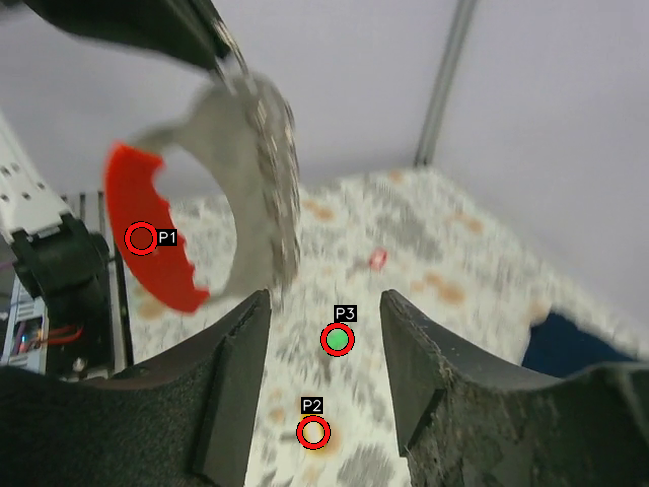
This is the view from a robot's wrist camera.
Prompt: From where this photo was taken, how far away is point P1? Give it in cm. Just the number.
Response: 15.7

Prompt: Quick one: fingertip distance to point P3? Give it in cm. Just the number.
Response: 40.5

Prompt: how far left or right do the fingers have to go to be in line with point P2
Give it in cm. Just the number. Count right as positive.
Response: -1.5

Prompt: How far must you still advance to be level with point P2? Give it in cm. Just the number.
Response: 4.3

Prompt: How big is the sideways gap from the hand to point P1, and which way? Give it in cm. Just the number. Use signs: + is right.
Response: -7.3

